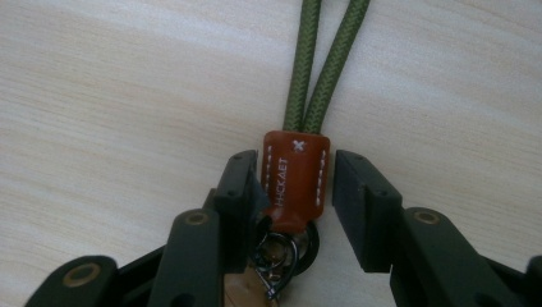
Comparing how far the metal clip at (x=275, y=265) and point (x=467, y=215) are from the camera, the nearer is the metal clip at (x=275, y=265).
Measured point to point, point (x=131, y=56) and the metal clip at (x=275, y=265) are 0.104 meters apart.
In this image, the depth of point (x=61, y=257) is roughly 0.134 meters.
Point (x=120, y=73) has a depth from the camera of 0.121 meters.
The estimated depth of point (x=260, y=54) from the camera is 0.115 meters.
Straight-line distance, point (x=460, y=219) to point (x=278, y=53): 0.105 meters.
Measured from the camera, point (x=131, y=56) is 0.119 meters away.
